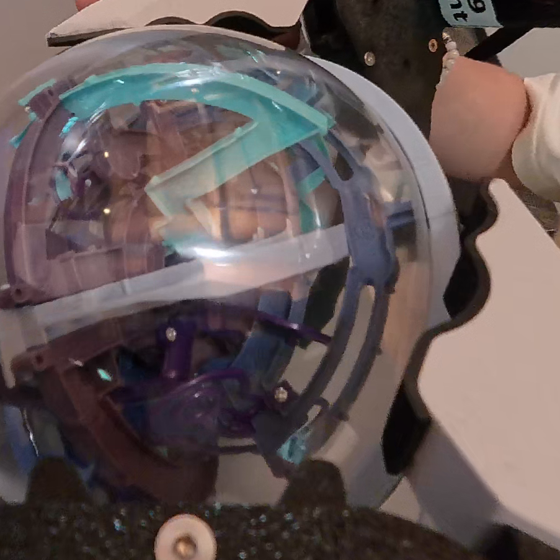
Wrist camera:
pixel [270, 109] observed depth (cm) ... 12.0
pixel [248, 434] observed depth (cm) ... 11.6
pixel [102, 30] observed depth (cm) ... 13.9
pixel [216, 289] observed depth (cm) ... 10.5
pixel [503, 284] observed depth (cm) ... 9.8
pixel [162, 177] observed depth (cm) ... 10.9
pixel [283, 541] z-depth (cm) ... 5.6
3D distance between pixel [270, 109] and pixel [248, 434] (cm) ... 7.5
